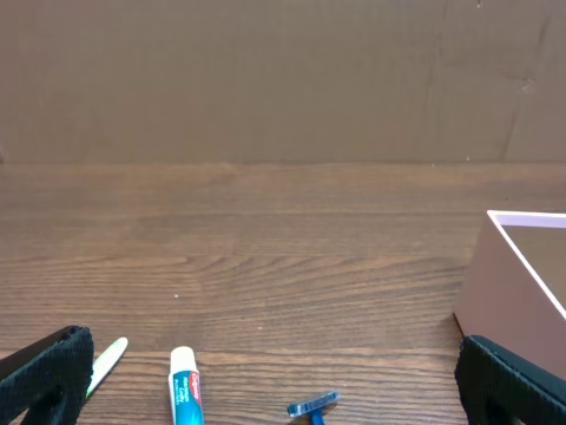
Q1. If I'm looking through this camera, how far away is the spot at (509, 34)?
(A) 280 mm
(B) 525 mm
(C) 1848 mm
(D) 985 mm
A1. B

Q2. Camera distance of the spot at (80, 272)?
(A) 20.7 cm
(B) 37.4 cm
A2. B

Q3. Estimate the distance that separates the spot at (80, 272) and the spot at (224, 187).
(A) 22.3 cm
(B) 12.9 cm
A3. A

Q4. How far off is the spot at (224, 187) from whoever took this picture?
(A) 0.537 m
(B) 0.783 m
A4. A

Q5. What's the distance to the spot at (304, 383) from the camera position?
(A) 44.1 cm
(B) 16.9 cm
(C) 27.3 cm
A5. C

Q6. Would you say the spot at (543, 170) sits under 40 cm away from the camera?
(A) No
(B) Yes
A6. A

